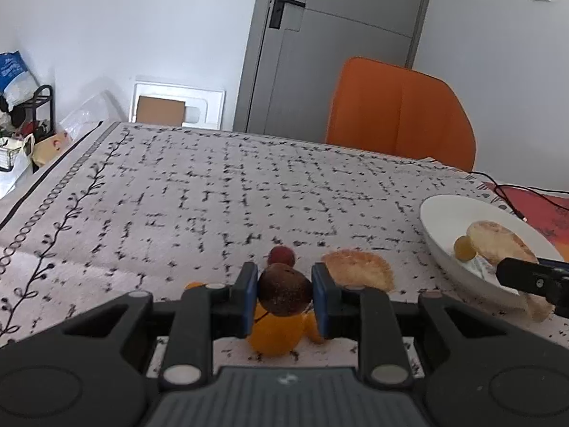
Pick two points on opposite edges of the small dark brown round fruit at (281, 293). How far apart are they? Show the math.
Real size ≈ 1.9 cm
Edge pixels: (269, 312), (297, 271)
Size in pixels = √((297 - 269)² + (312 - 271)²) = 50 px
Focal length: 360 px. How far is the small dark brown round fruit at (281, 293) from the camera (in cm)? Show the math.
Distance from the camera = focal length × real size / size in pixels = 360 × 1.9 / 50 = 13.7 cm
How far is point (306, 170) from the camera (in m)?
0.496
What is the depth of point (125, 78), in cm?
162.9
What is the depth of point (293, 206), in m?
0.392
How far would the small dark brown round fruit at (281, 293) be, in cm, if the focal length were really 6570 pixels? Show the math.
Distance from the camera = focal length × real size / size in pixels = 6570 × 1.9 / 50 = 249.7 cm
